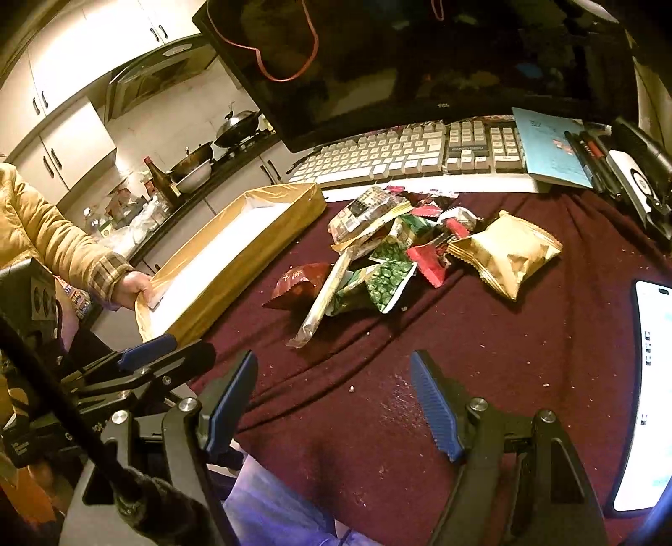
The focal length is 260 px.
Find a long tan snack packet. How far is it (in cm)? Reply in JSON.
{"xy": [332, 283], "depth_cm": 19.4}
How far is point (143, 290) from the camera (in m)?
0.369
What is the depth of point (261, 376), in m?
0.196
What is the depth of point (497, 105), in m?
0.257
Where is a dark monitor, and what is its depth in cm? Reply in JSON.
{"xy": [388, 65], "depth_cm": 28.6}
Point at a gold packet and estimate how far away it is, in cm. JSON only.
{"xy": [512, 247], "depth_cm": 14.3}
